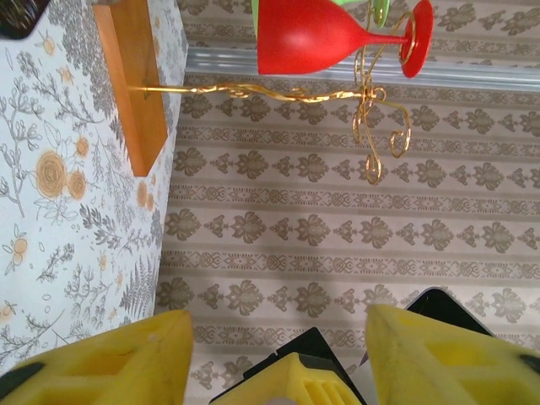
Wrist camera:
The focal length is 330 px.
Input: Identify the one closer to the camera: pixel 67,287 or pixel 400,366.
Output: pixel 400,366
Input: Of the two, pixel 154,229 and pixel 511,289, which one is farther back?
Output: pixel 511,289
Input: the depth at pixel 22,246 in mm? Roughly is fine.
Output: 248
Input: I need the actual distance from pixel 400,366 to pixel 154,229, not the on-screen one. Answer in mm. Roughly is fine.
Output: 547
